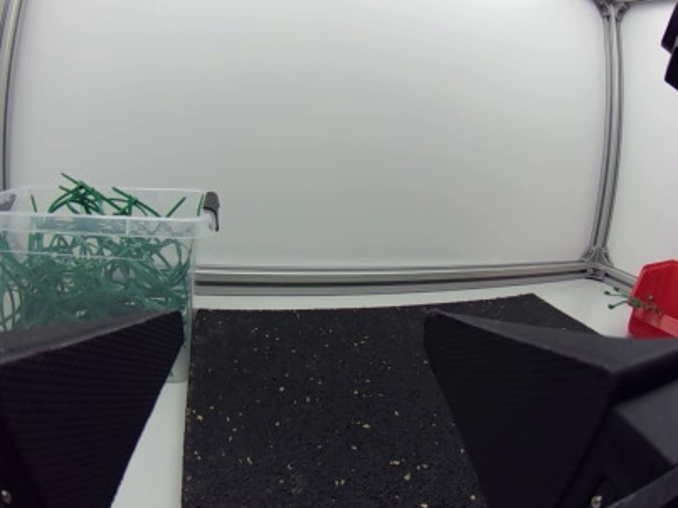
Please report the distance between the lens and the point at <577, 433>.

1.9 inches

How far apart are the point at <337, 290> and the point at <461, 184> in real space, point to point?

12.5 inches

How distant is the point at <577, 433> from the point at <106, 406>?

3.5 inches

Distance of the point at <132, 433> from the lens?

3.0 inches

